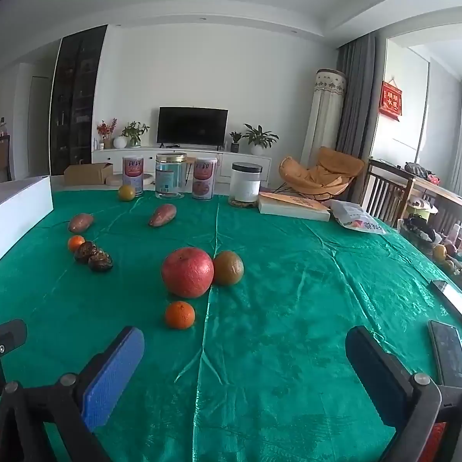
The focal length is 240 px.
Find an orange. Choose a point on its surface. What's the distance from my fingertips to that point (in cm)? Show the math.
Where the fingertips would meet: at (245, 322), depth ~ 12.9 cm
Orange: at (180, 313), depth ~ 23.1 cm
Forward = object depth - fingertip depth = 23.1 - 12.9 = 10.2 cm
Right of the fingertips ~ -6.4 cm
Down from the fingertips ~ 2.1 cm
Total distance = sqrt(forward**2 + right**2 + down**2) = sqrt(10.2**2 + (-6.4)**2 + 2.1**2) = 12.2 cm
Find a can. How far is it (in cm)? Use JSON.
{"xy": [204, 164], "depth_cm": 56.1}
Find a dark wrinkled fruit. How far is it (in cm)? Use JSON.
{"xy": [88, 248], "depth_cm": 29.8}
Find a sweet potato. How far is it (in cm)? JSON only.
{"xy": [163, 215], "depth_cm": 43.6}
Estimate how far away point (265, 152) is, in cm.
270.2
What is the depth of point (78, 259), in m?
0.293
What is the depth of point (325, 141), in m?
2.376
